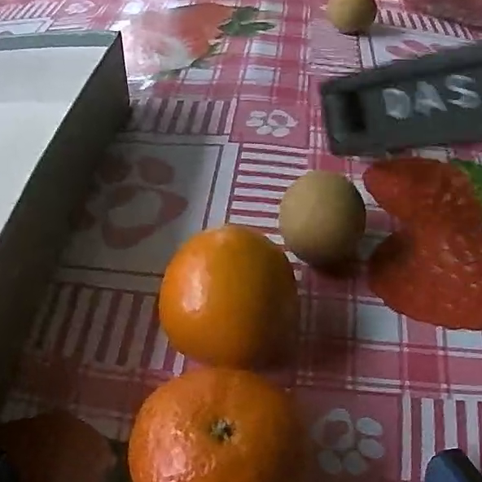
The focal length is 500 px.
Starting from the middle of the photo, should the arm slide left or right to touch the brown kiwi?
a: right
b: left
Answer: a: right
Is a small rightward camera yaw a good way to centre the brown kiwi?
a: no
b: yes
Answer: b: yes
